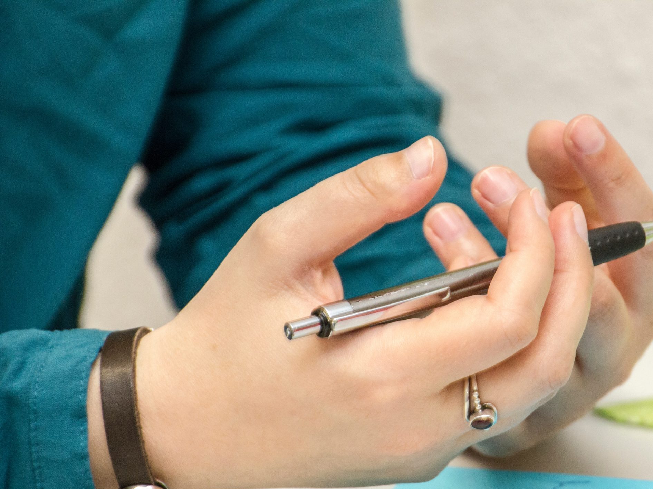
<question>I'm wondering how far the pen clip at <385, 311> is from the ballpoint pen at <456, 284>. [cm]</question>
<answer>about 3.0 centimetres</answer>
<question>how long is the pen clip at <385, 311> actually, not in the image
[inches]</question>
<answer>about 1.6 inches</answer>
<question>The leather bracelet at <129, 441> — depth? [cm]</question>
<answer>about 38.4 centimetres</answer>
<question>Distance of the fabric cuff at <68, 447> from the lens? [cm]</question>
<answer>about 38.2 centimetres</answer>
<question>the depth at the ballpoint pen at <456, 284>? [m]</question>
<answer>about 0.385 metres</answer>
